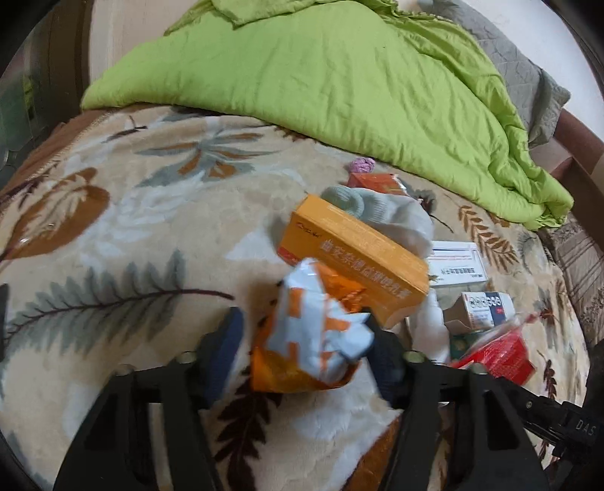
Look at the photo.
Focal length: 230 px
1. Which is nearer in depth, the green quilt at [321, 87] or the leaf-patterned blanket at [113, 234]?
leaf-patterned blanket
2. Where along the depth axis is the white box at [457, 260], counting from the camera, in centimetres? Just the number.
20.7
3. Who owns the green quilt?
Can't tell from the photo.
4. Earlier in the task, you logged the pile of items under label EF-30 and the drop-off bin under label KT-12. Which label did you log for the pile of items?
The pile of items was logged under label EF-30.
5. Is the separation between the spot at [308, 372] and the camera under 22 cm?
Yes
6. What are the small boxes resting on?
The leaf-patterned blanket.
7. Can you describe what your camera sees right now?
A bed or similar soft surface is covered with a beige blanket printed with leaves, and a bright green quilt is bunched up at the back. Several small boxes, packets and pale fabric items are piled together on the blanket. Your dark gripper is in the foreground, with a shiny orange and white packet between its fingers.
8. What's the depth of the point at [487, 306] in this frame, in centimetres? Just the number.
15.5
